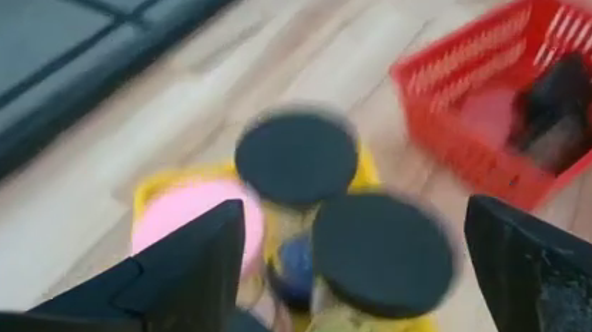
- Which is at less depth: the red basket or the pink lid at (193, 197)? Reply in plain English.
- The closer one is the pink lid.
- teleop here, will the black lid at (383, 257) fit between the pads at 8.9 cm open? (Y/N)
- Y
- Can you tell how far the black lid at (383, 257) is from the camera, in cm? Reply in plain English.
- Looks like 13.5 cm.
